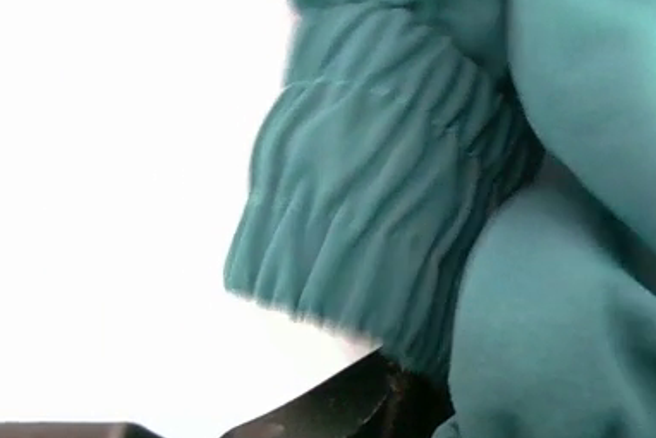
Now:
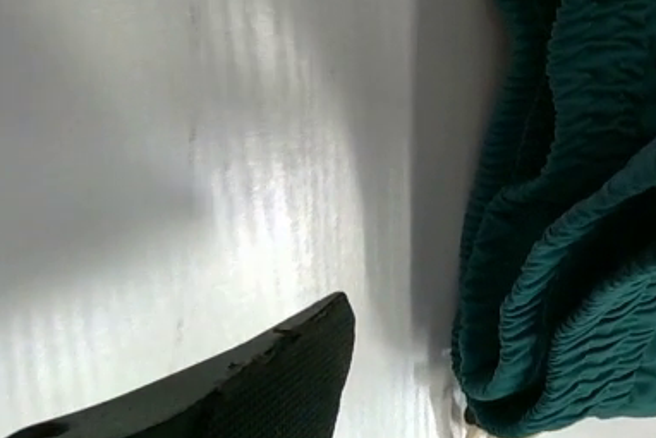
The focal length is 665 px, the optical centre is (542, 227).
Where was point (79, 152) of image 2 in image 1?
out of view
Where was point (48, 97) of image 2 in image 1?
out of view
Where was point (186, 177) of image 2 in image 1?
out of view
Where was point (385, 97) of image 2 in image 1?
out of view
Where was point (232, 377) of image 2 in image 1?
on the gripper
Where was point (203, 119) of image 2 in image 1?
out of view
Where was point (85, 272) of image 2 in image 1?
out of view
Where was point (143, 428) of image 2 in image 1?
on the gripper
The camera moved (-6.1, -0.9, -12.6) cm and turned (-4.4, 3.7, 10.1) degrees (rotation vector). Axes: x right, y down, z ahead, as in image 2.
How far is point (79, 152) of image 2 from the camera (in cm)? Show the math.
Match in image 1: out of view, so can't triangulate
Depth by eye ≈ 13.7 cm
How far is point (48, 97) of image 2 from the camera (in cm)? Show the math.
Match in image 1: out of view, so can't triangulate
Depth by eye ≈ 13.0 cm
